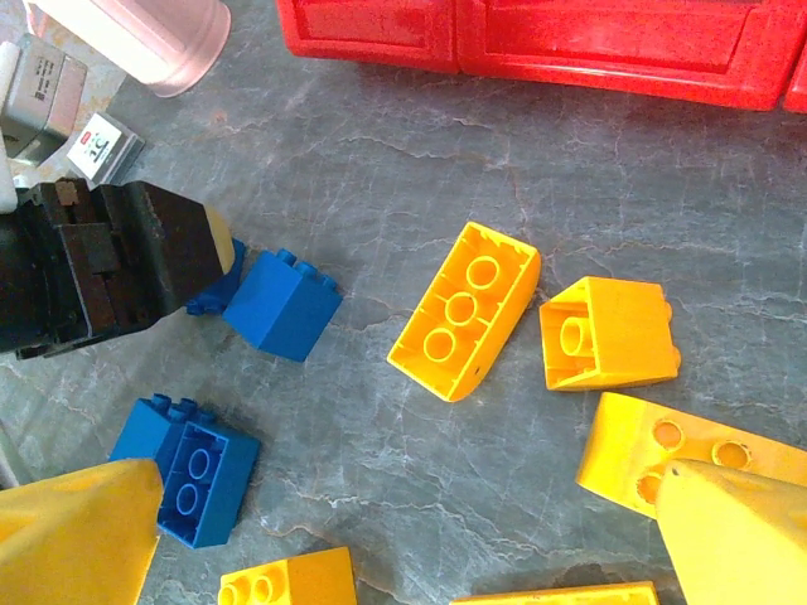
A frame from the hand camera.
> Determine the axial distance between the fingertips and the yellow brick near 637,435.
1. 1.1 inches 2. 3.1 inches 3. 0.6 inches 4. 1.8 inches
4
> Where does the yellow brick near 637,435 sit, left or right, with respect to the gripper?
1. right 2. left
1
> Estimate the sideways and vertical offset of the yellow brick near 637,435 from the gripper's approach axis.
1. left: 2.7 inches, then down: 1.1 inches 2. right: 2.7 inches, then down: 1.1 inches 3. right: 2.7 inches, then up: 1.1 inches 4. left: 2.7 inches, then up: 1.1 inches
2
